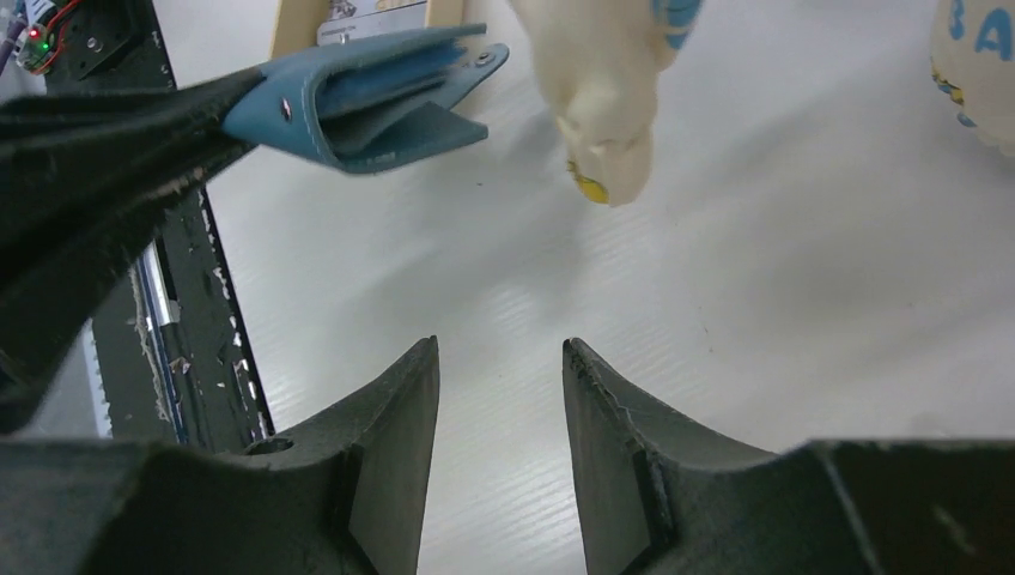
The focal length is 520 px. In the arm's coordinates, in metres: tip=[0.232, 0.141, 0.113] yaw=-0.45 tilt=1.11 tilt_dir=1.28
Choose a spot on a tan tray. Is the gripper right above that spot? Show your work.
Tan tray: at (301, 35)
Spot straight below the gripper: (569, 365)
Error right in the picture ≈ -0.154 m
Error up in the picture ≈ 0.199 m
Picture right, in the arm's axes = (cos(yaw), sin(yaw)) = (cos(-0.45), sin(-0.45)) = (0.900, -0.435)
Picture up, in the arm's axes = (-sin(yaw), cos(yaw)) = (0.435, 0.900)
Move = error right × picture right + error up × picture up = -0.154 × (0.900, -0.435) + 0.199 × (0.435, 0.900) = (-0.052, 0.246) m
New position = tip + move = (0.232, 0.141) + (-0.052, 0.246) = (0.180, 0.387) m
Distance to move = √((-0.052)² + 0.246²) = 0.251 m
Lined up (within 0.02 m)? 0.251 ≥ 0.02, so no
